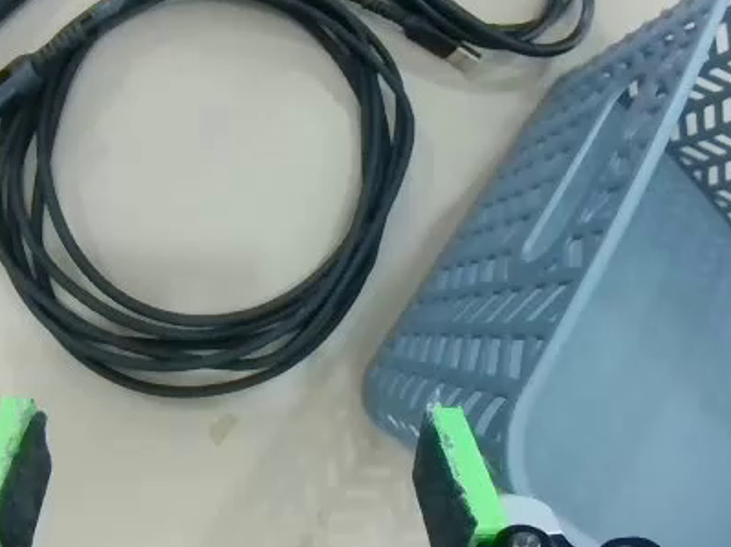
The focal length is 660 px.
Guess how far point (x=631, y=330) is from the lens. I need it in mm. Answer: The camera is 312 mm from point (x=631, y=330).
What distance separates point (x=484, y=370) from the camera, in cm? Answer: Roughly 17.9 cm.
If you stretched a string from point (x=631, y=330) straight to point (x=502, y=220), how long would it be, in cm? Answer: It's about 11.2 cm.
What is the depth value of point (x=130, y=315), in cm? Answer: It's 23.4 cm away.
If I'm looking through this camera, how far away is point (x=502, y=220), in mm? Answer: About 250 mm.
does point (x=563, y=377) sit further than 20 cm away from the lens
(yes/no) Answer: Yes
